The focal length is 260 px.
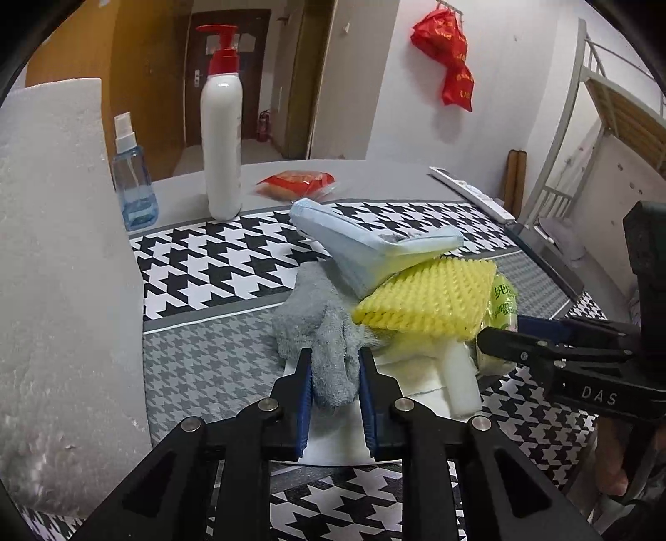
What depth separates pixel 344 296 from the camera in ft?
0.56

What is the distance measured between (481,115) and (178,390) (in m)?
1.94

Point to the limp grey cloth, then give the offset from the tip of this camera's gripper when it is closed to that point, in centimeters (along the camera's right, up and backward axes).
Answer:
[321,329], offset (-0.7, 1.3, -0.5)

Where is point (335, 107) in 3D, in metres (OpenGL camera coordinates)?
(0.004, 1.180, -1.360)

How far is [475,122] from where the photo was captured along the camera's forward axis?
1232mm

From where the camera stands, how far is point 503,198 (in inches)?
71.07

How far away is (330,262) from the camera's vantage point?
0.19 metres

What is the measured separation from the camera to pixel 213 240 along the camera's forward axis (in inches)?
8.45

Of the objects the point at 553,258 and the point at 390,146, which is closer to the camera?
the point at 553,258

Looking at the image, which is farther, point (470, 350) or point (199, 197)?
point (199, 197)

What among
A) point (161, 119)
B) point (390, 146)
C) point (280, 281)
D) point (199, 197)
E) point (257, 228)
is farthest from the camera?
point (161, 119)

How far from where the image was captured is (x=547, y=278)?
268mm

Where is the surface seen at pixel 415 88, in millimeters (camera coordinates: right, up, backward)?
(417, 1040, -974)

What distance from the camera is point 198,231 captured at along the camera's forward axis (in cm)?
22.2

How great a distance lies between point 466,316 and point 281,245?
16.3cm

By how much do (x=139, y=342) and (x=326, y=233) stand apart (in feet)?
0.48

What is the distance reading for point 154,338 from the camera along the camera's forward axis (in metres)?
0.14

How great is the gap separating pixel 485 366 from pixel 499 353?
1.5 cm

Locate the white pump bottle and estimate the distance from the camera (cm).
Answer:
(221, 137), 17.5 cm
